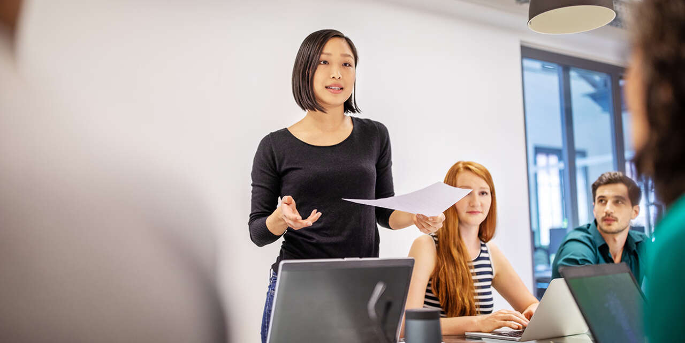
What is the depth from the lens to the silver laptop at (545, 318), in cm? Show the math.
Edges: (466, 335), (567, 285)
Actual size across the line of sight: about 34.8 cm
Size in the image = sqrt((567 - 466)^2 + (335 - 285)^2) = 113 px
Focal length: about 540 px
Depth = focal length * actual size / size in the image = 540 * 34.8 / 113 = 166.3 cm
